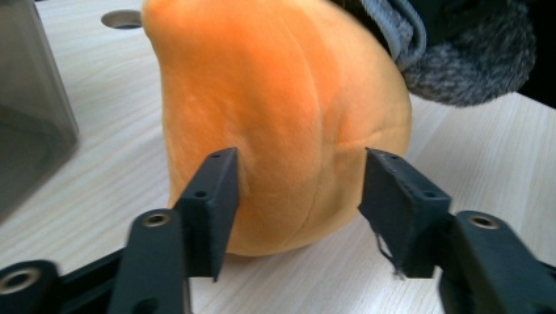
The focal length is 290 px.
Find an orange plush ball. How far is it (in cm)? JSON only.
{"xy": [282, 118], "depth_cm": 11.1}
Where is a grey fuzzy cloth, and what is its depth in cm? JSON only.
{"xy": [459, 59], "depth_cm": 13.8}
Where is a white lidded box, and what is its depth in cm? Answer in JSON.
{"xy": [25, 118], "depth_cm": 14.6}
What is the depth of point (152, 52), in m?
0.277
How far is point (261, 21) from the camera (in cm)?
11.0
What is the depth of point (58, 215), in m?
0.157
